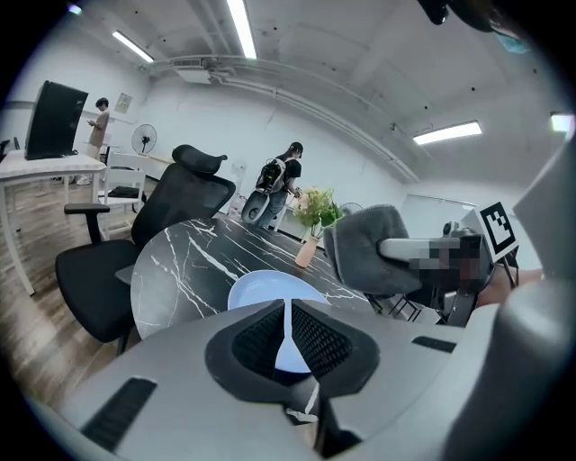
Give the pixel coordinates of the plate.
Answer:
(262, 289)

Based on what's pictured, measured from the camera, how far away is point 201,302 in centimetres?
21.2

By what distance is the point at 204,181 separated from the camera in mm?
702

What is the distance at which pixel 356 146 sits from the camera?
267.6cm

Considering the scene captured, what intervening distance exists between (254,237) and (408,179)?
4.195 meters

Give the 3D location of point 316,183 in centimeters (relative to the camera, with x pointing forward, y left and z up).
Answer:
(287.5, -64.6, 107.9)

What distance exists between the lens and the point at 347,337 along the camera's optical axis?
5.2 cm

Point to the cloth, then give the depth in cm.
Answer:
[360, 248], 17.1 cm

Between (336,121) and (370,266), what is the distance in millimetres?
3179

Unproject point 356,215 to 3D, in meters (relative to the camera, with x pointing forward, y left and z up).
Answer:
(0.175, -0.096, 0.022)

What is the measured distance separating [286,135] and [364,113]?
175.5cm

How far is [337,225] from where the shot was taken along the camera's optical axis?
188mm

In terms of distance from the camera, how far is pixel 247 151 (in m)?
2.652

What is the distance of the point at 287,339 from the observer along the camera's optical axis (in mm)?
214

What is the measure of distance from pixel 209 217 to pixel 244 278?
0.516 meters

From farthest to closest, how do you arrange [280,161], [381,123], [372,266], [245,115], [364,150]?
[364,150] > [245,115] > [381,123] > [280,161] > [372,266]

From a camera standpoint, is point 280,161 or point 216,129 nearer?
point 280,161

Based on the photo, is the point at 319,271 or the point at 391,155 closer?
the point at 319,271

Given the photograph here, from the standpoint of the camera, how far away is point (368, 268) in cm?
16.4
